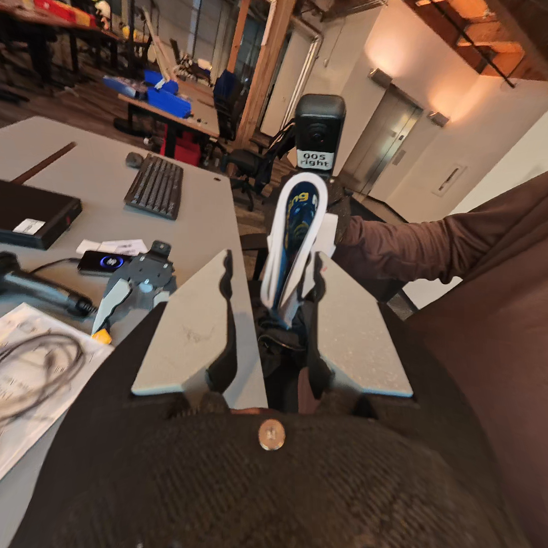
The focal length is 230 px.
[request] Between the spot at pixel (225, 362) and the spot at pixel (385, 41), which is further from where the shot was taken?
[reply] The spot at pixel (385, 41)
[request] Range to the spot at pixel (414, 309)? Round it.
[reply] 267 centimetres
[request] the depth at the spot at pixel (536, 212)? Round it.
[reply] 27 centimetres
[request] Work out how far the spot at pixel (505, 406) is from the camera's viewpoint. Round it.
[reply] 20 centimetres
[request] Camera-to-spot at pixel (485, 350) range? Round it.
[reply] 23 centimetres
